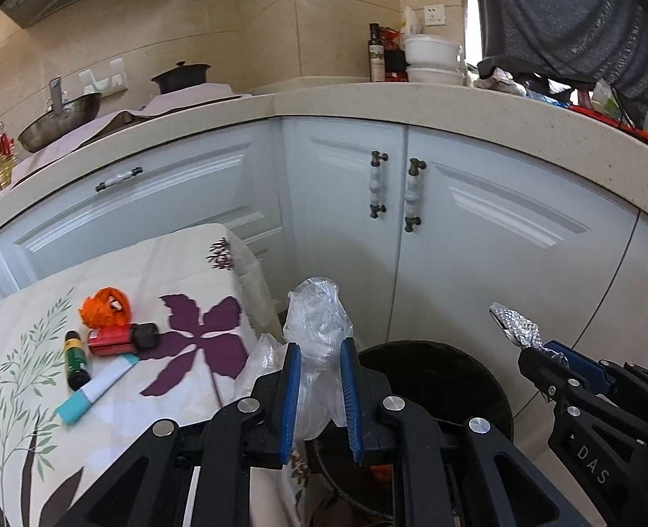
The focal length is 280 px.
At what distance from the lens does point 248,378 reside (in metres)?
0.124

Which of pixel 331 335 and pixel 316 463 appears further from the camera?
pixel 316 463

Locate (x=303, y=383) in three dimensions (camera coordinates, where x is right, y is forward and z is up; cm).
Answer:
(-0.9, 11.1, -5.1)

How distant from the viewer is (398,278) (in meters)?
0.527

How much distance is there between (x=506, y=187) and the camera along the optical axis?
0.283m

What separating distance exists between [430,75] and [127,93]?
107.7cm

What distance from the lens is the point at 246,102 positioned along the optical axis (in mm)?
569

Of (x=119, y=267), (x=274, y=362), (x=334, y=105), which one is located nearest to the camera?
(x=274, y=362)

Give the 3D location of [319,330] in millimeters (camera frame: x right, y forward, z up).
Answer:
(-2, 126, -31)

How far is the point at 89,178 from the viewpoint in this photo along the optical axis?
435 millimetres

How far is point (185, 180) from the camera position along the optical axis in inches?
23.26

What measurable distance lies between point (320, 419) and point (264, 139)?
693 millimetres

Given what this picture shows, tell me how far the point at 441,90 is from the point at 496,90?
1.991 ft

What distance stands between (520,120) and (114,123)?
75.6cm

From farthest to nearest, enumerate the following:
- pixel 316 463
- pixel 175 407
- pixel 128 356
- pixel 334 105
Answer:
pixel 334 105
pixel 316 463
pixel 128 356
pixel 175 407

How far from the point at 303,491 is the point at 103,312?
0.283 m

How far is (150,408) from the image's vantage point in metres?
0.146

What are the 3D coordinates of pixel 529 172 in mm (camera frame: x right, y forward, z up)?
(235, 247, 108)

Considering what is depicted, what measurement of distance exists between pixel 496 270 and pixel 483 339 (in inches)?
4.95

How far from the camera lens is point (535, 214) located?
0.262m

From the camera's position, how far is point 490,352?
383 millimetres

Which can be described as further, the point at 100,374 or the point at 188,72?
the point at 188,72

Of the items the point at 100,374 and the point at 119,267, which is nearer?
the point at 100,374
